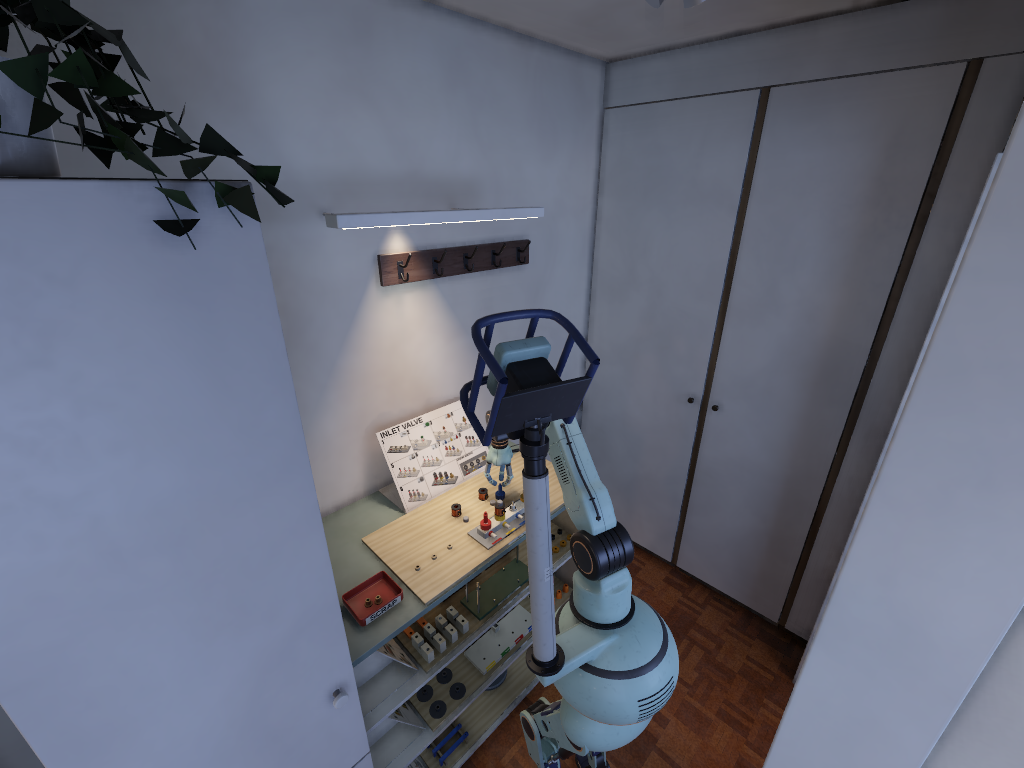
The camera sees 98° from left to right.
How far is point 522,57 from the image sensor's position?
1613mm

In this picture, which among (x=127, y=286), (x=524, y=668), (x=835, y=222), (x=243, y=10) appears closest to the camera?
(x=127, y=286)

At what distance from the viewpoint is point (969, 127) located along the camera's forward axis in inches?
49.73

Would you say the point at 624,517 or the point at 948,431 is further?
the point at 624,517

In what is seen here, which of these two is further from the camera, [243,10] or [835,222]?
[835,222]

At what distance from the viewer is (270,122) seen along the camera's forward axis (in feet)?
3.69

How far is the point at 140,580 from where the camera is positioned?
22.37 inches

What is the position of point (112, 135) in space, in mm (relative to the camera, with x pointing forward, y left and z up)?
(426, 379, 236)

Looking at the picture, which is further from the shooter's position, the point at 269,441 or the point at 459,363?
the point at 459,363

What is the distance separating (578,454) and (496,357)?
1.393 feet

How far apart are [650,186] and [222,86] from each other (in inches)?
61.68

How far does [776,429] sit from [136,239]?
2.06m

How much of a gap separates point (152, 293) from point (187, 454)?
0.662ft

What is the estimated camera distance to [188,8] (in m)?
0.96

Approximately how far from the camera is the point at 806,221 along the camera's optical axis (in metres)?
1.59

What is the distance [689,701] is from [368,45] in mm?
2591

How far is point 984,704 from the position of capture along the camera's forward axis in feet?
1.53

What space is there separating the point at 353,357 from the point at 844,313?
170.7 cm

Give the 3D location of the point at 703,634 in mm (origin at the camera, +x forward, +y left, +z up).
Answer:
(2135, -912, -1193)

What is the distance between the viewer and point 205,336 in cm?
54.4

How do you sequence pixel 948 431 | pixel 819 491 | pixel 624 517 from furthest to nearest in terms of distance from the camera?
pixel 624 517 > pixel 819 491 > pixel 948 431

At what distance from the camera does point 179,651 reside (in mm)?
629

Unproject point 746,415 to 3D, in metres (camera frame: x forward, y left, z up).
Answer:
(1.930, -1.009, -0.136)
